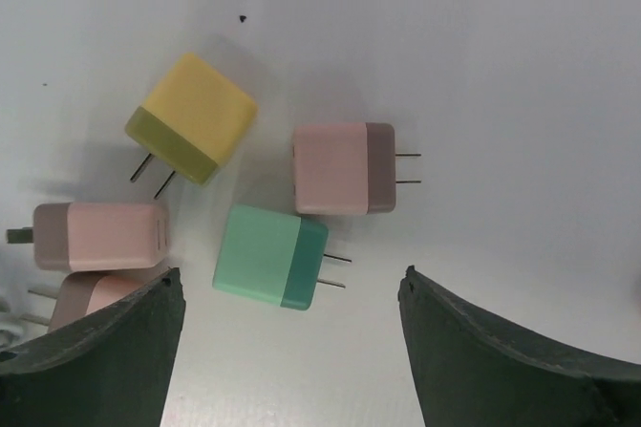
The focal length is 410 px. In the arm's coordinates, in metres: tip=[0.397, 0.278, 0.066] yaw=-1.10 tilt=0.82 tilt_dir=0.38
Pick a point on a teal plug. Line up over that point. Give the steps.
Teal plug: at (274, 243)
Going straight down, the gripper lands at: (284, 261)
Offset right in the image ≈ -0.004 m
Offset up in the image ≈ 0.009 m
Image right, in the arm's axes = (cos(yaw), sin(yaw)) = (cos(-1.10), sin(-1.10)) = (0.454, -0.891)
Image up, in the arm's axes = (-sin(yaw), cos(yaw)) = (0.891, 0.454)
Move = offset right * image right + offset up * image up = -0.004 * (0.454, -0.891) + 0.009 * (0.891, 0.454) = (0.006, 0.008) m
New position = tip + move = (0.397, 0.278) + (0.006, 0.008) = (0.403, 0.286) m
Length of the move = sqrt(0.006^2 + 0.008^2) = 0.010 m
Lined up already (within 0.02 m)? 0.010 < 0.02, so yes
